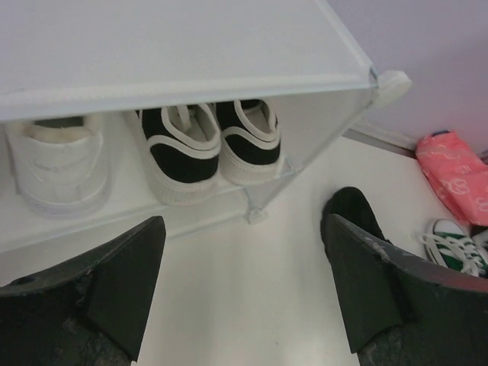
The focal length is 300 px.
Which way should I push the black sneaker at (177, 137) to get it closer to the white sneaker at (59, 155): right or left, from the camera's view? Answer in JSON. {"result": "left"}
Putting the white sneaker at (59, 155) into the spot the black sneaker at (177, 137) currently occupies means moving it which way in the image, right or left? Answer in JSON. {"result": "right"}
